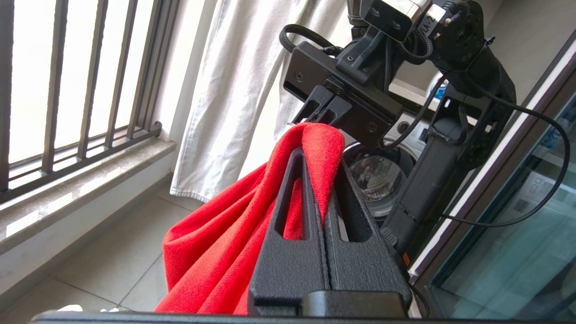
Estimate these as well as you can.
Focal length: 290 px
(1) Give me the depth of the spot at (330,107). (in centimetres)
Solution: 26.6
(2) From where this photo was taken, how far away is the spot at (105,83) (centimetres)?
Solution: 98.4
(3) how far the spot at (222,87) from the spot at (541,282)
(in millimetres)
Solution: 1562
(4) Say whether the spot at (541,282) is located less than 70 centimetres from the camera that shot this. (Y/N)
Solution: N
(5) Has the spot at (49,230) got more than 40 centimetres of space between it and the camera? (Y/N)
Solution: Y
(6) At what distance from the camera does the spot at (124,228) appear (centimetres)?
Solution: 119.9
